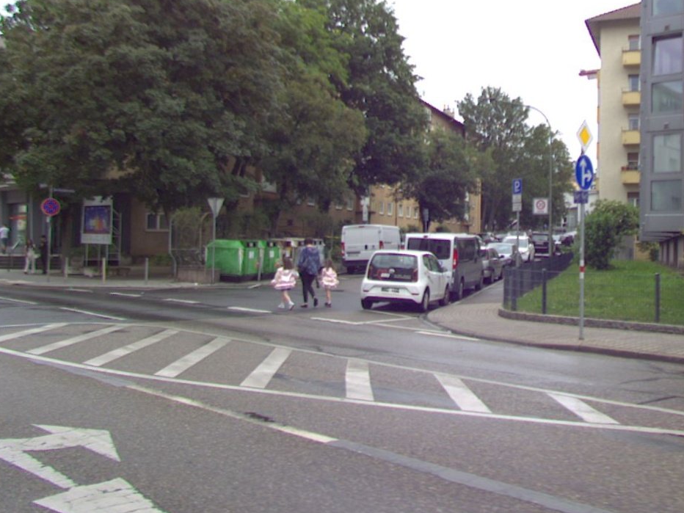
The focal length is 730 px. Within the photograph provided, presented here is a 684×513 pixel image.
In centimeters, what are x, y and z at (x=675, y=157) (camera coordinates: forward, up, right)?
(1848, 257, 890)

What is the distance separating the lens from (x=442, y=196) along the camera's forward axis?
62.6 meters

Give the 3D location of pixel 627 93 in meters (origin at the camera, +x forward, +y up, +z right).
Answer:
(53.03, 12.06, 21.72)

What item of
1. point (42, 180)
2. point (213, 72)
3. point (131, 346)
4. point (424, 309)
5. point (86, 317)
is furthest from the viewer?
point (42, 180)

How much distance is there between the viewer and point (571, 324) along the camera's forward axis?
46.0 feet

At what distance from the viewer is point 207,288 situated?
2722 cm

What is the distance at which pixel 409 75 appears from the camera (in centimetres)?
5520

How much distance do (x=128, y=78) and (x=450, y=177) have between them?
117 feet

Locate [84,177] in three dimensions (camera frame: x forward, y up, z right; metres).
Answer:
(30.95, 3.10, -10.09)

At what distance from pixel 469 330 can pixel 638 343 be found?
3598 mm

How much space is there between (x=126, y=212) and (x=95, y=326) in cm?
3642

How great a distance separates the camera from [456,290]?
70.4 feet

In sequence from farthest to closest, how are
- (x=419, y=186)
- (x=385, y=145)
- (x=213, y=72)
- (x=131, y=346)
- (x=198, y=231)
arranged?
(x=419, y=186) → (x=385, y=145) → (x=213, y=72) → (x=198, y=231) → (x=131, y=346)

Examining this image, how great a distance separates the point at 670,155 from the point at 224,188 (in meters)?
19.0

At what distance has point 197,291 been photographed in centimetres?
2674

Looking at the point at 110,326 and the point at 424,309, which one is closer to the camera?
the point at 110,326

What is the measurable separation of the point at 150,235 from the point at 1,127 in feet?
56.4

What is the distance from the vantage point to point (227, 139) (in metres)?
28.6

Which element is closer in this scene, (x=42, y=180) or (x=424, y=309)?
(x=424, y=309)

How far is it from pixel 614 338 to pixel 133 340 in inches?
311

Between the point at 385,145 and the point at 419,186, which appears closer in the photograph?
the point at 385,145

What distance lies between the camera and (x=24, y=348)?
11.0m

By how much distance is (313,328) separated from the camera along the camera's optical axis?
14.4m
